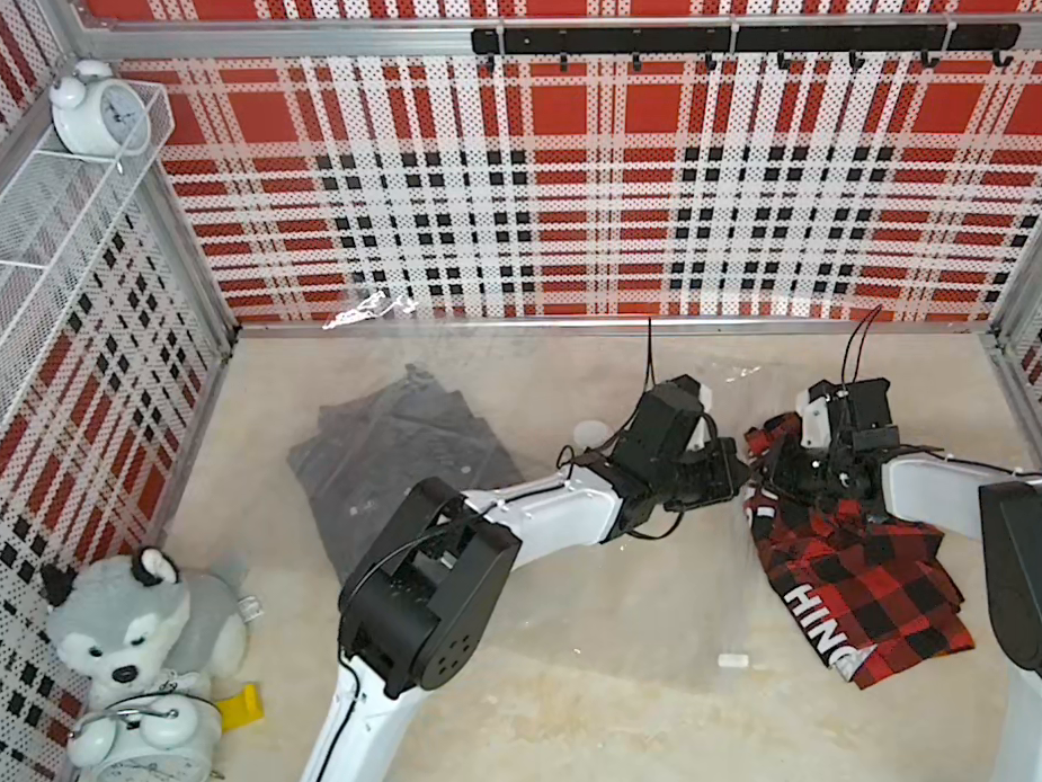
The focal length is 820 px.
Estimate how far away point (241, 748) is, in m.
0.858
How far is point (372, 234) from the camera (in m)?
1.163
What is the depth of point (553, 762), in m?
0.846
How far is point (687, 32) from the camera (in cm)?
90.0
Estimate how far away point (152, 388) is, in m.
1.097
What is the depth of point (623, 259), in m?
1.218
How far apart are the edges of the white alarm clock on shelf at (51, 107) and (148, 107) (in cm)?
9.0
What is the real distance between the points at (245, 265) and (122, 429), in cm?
29.8
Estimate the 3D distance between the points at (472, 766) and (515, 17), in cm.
80.4
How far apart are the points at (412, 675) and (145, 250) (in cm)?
78.5
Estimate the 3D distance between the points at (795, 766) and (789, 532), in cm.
26.0
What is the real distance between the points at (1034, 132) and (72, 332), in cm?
117.7
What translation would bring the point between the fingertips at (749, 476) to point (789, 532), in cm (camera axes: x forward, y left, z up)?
0.2, -4.7, -6.7
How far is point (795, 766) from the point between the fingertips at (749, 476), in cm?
31.7
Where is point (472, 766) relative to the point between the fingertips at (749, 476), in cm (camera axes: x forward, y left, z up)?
-13.4, 31.1, -28.7
